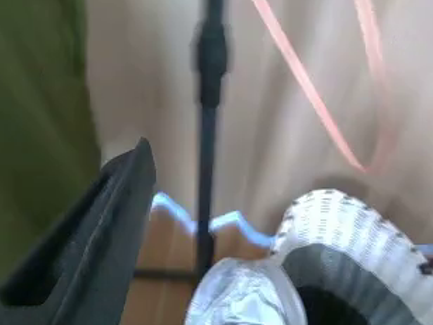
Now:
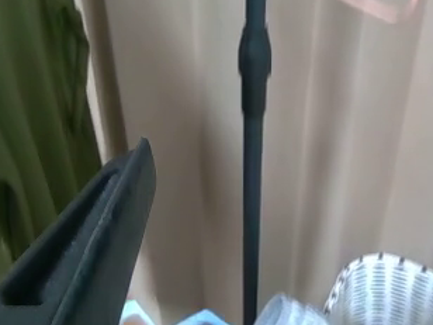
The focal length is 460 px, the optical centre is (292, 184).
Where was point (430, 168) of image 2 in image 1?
[391, 105]
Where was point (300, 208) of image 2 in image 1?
[256, 125]
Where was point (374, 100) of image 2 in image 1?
[344, 40]
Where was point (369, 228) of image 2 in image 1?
[322, 147]
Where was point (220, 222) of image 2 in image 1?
[174, 127]
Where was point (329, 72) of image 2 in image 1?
[299, 8]
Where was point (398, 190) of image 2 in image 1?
[356, 120]
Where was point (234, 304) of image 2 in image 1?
[187, 191]
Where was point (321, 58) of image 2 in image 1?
out of view
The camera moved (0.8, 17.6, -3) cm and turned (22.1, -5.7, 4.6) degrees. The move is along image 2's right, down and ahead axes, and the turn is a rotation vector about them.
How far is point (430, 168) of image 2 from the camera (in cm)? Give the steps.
In image 1: (391, 105)
Lens distortion: small
Corrected for the turn = (391, 105) rotated by (-22.1, 5.7, -4.6) degrees = (442, 275)
Disparity in y = 275 - 168 = 107 px
Pixels from centre = 275 - 184 = 91 px
Depth = (focal length * move down - pixels from centre * move ahead) / disparity = (460 * 17.6 - 91 * (-3)) / 107 = (8096 - (-273)) / 107 = 8369 / 107 = 78.2 cm
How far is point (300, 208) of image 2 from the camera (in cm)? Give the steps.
In image 1: (256, 125)
Lens distortion: small
Corrected for the turn = (256, 125) rotated by (-22.1, 5.7, -4.6) degrees = (305, 307)
Disparity in y = 307 - 208 = 99 px
Pixels from centre = 307 - 184 = 123 px
Depth = (focal length * move down - pixels from centre * move ahead) / disparity = (460 * 17.6 - 123 * (-3)) / 99 = (8096 - (-369)) / 99 = 8465 / 99 = 85.5 cm
